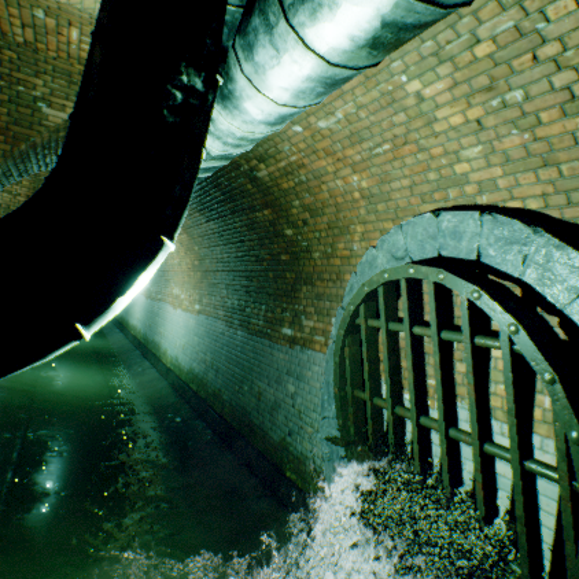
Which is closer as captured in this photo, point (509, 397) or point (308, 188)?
point (509, 397)

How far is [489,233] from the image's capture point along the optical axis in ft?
10.4

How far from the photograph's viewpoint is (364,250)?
489 centimetres

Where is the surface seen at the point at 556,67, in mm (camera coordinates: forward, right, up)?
(2381, 1531, 1273)

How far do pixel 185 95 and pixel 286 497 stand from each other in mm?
5286

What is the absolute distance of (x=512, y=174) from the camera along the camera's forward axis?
9.98 ft

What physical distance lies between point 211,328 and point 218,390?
4.97ft

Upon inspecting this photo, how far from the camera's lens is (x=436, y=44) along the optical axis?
8.83 ft

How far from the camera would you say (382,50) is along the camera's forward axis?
162 centimetres

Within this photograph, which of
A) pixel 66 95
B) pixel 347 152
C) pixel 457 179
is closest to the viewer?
pixel 457 179

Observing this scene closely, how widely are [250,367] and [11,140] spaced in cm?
487

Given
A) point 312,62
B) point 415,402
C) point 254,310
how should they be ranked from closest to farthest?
point 312,62, point 415,402, point 254,310

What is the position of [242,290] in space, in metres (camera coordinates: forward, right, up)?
(8.47, -0.90, 0.03)

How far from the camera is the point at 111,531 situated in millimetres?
5486

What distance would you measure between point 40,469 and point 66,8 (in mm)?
6213

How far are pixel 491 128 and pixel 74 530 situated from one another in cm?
594

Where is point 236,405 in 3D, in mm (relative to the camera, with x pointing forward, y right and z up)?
(7999, -922, -1967)

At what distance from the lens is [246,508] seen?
5.94 meters

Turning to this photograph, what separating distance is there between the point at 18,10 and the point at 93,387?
1024 centimetres

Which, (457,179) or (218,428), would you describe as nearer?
(457,179)

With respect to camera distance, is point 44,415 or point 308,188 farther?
point 44,415

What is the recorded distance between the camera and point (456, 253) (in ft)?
11.4

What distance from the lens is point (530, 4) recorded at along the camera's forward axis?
7.18 feet
